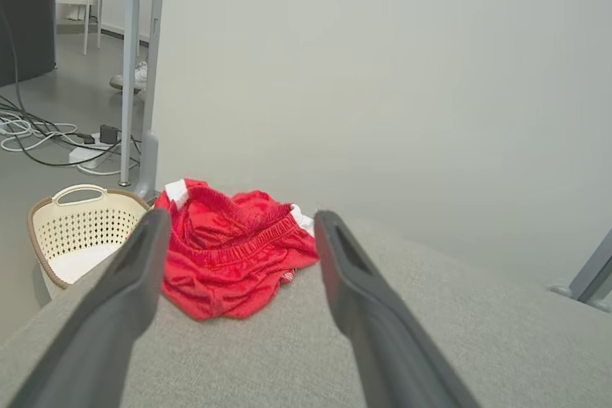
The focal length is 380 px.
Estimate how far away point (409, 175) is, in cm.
76.7
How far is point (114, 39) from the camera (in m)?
3.22
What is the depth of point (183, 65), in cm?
90.3
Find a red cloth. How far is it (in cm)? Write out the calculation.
Pixel: (241, 246)
Edge pixels: (233, 197), (244, 317)
Apparent span = √((244 - 233)² + (317 - 197)²) = 121 px
Actual span ≈ 12.0 cm
Depth = focal length × actual span / apparent span = 380 × 12.0 / 121 = 37.7 cm
